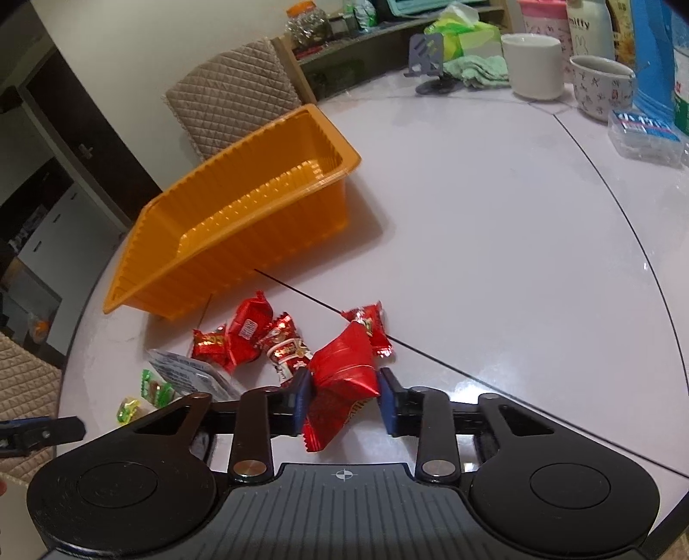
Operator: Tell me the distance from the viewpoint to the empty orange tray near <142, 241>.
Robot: 33.9 centimetres
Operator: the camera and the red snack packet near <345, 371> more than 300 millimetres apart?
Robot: nope
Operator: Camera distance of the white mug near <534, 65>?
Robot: 26.7 centimetres
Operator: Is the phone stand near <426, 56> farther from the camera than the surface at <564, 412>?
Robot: yep
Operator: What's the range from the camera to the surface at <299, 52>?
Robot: 90.5 centimetres
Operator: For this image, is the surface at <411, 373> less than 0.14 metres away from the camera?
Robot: nope
